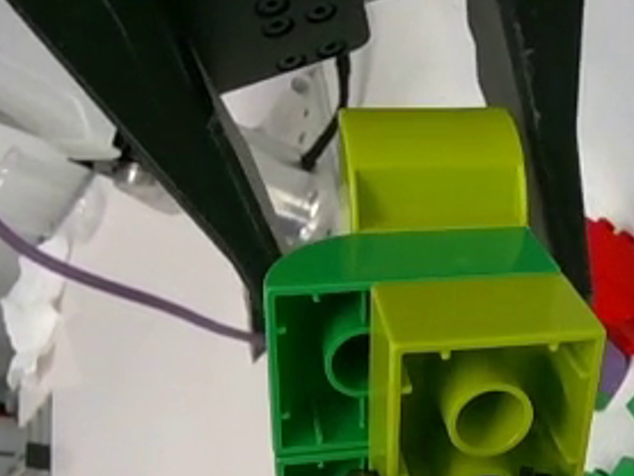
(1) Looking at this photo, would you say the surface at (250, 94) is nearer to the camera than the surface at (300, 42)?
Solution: No
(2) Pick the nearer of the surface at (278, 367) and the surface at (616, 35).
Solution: The surface at (278, 367)
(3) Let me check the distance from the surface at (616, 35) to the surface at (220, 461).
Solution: Around 41.4 centimetres
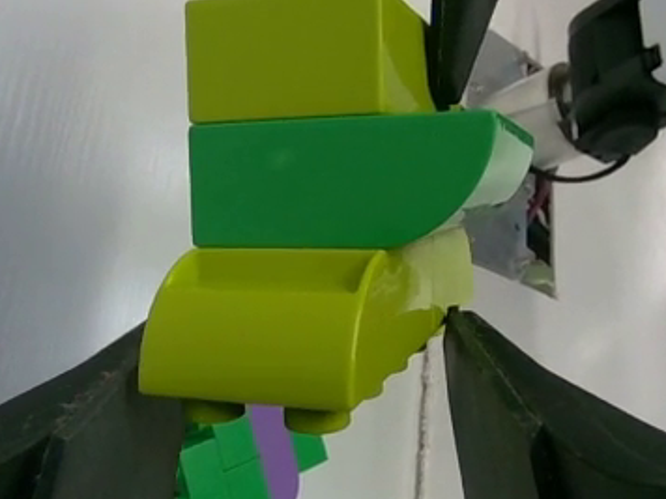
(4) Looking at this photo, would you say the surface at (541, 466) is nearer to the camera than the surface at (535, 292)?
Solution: Yes
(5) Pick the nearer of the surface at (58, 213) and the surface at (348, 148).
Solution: The surface at (348, 148)
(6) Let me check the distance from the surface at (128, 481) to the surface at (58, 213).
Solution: Around 25.4 centimetres
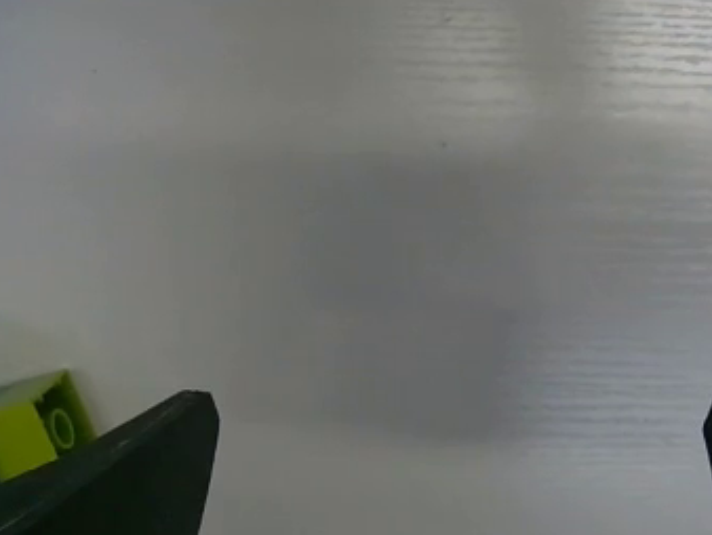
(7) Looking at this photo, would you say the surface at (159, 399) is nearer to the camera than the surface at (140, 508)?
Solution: No
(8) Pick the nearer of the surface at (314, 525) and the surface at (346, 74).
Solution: The surface at (346, 74)
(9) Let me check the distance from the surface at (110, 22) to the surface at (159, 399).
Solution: Around 12.1 centimetres
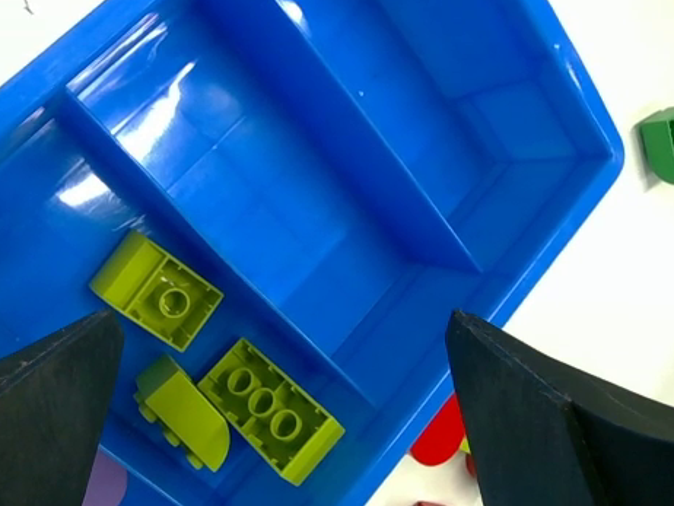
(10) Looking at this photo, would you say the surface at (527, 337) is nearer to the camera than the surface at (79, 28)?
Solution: No
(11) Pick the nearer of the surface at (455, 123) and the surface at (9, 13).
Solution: The surface at (9, 13)
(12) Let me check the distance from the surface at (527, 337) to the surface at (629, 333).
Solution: Around 10.3 centimetres
